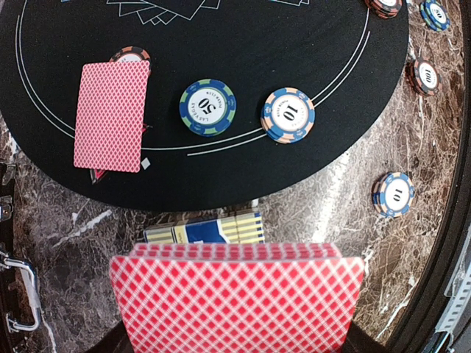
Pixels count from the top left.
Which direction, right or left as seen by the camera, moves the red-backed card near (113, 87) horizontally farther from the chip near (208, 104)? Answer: left
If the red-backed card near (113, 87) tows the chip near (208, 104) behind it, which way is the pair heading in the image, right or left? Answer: left
